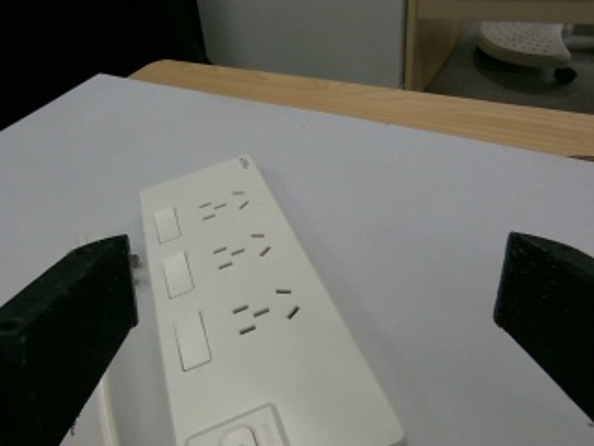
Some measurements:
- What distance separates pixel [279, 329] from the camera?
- approx. 188 mm
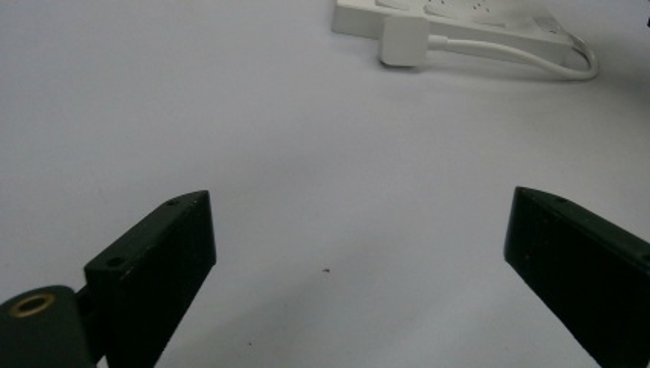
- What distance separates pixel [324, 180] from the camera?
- approx. 190 mm
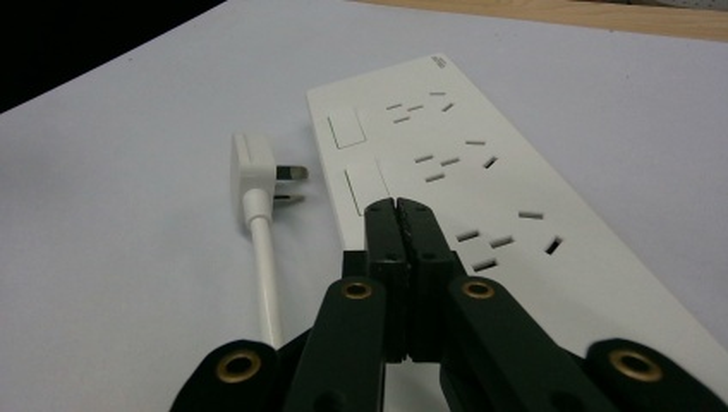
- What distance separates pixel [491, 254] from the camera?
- approx. 120 mm
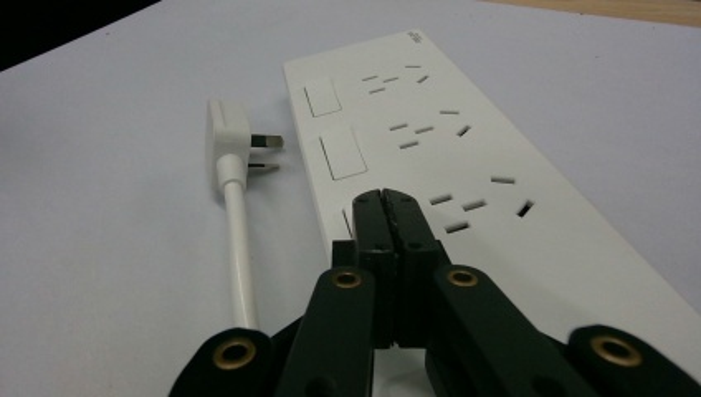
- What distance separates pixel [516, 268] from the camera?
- approx. 102 mm
